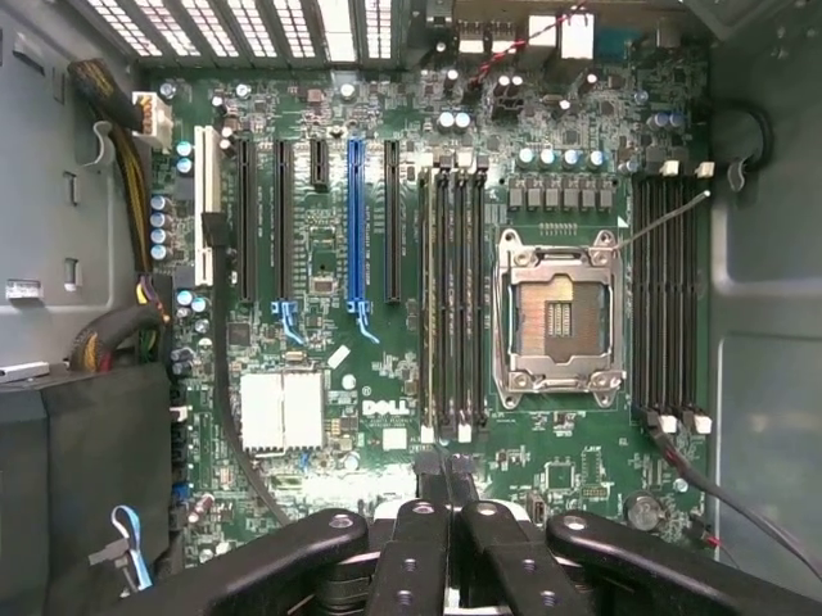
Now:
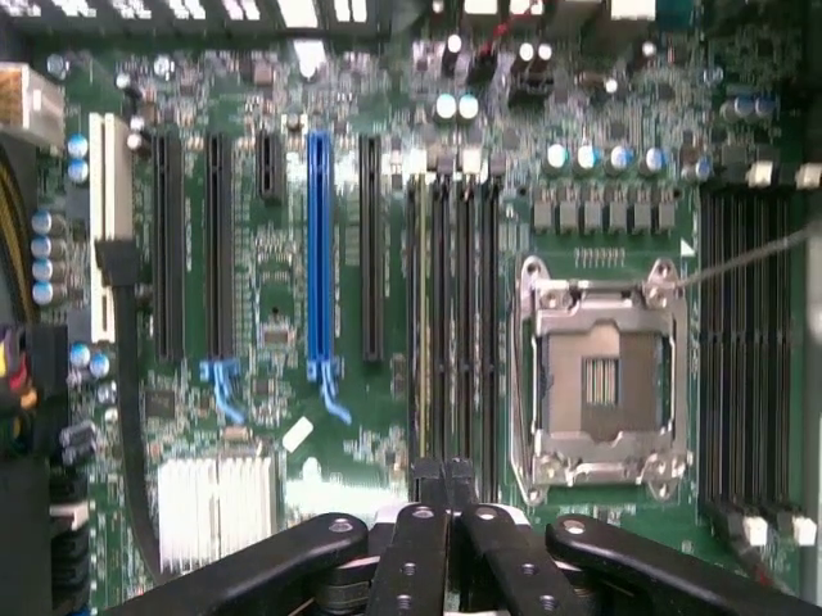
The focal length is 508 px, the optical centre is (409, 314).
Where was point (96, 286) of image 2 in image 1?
[199, 246]
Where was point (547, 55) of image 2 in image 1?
[519, 82]
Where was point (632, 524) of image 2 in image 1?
[582, 424]
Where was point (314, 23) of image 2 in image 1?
[352, 59]
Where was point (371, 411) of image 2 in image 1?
[392, 339]
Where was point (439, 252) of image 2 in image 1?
[442, 224]
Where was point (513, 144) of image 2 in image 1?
[494, 146]
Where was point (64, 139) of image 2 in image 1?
[172, 142]
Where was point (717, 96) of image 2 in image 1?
[644, 111]
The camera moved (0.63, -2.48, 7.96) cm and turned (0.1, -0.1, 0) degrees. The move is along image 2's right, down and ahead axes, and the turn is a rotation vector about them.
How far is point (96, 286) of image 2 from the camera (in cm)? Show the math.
In image 1: (199, 246)
Lens distortion: small
Without the rotation = (199, 246) rotated by (-0.1, 0.1, 0) degrees = (200, 247)
Disparity in x = 200 - 96 = 104 px
Pixels from centre = 200 - 409 = -209 px
Depth = (focal length * move right - pixels from centre * move ahead) / disparity = (508 * 0.63 - (-209) * 7.96) / 104 = (320.04 - (-1663.64)) / 104 = 1983.68 / 104 = 19.1 cm
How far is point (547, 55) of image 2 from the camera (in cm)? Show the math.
In image 1: (519, 82)
Lens distortion: small
Without the rotation = (519, 82) rotated by (-0.1, 0.1, 0) degrees = (520, 83)
Disparity in y = 83 - 55 = 28 px
Pixels from centre = 83 - 314 = -231 px
Depth = (focal length * move down - pixels from centre * move ahead) / disparity = (508 * (-2.48) - (-231) * 7.96) / 28 = (-1259.84 - (-1838.76)) / 28 = 578.92 / 28 = 20.7 cm
